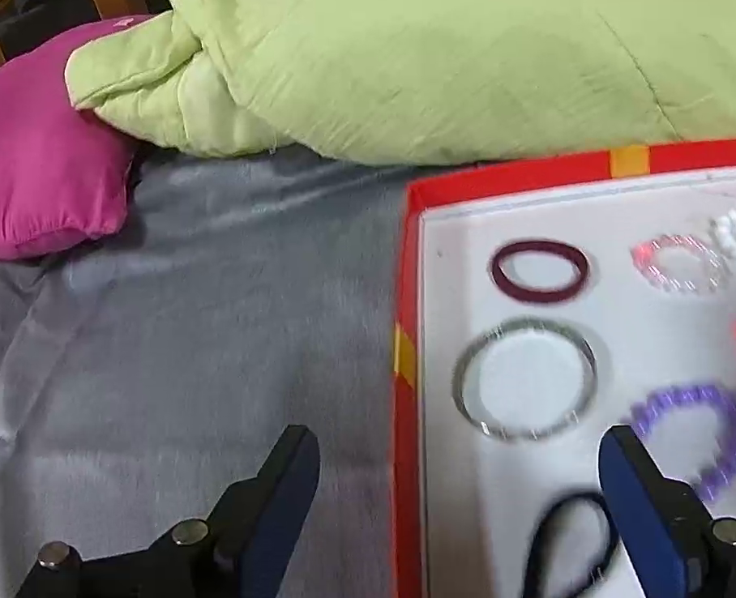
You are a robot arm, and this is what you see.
Quick one: how much further out is the spot at pixel x=284, y=297 than the spot at pixel x=464, y=378 in millimeters?
Answer: 92 mm
Distance of the spot at pixel x=66, y=305 from the lens in millimeters?
Answer: 428 mm
What depth does the camera see the spot at pixel x=691, y=543 at in millimeters?
Answer: 64 mm
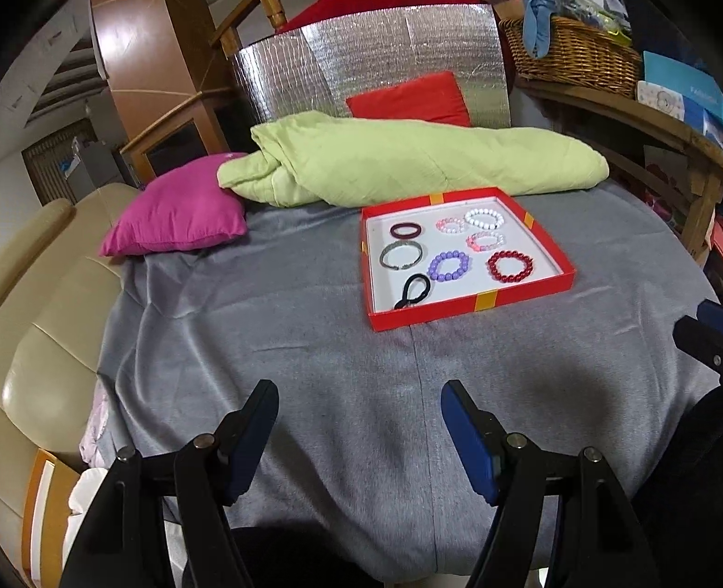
Quick one: how much further out is the spot at pixel x=326, y=132 than the spot at pixel x=509, y=235 in millimeters?
Answer: 134 mm
Distance of the spot at pixel x=254, y=343 from the lens in millimeters?
Answer: 367 mm
What depth does the camera see the spot at pixel x=371, y=95 at in millimeters?
Answer: 861 mm
